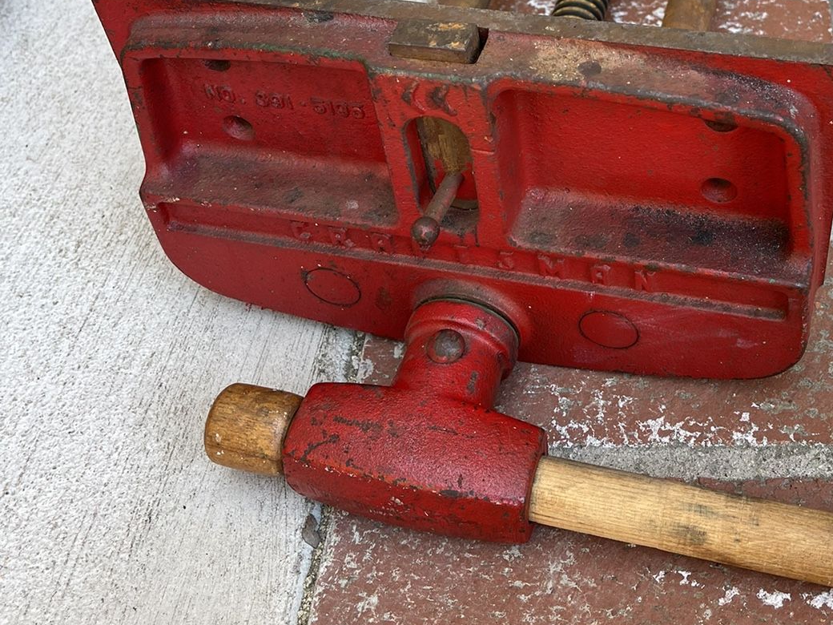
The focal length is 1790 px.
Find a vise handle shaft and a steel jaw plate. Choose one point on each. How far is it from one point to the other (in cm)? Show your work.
Vise handle shaft: pixel (685, 518), depth ≈ 63.8 cm
Steel jaw plate: pixel (551, 181), depth ≈ 69.1 cm
Difference in the image plane ≈ 12.8 cm
Depth difference = 69.1 − 63.8 = 5.3 cm
Straight-line distance = √(difference in the image plane² + depth difference²) = √(12.8² + 5.3²) = 13.9 cm
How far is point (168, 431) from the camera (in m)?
0.710
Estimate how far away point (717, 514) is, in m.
0.636
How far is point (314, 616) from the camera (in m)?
0.657
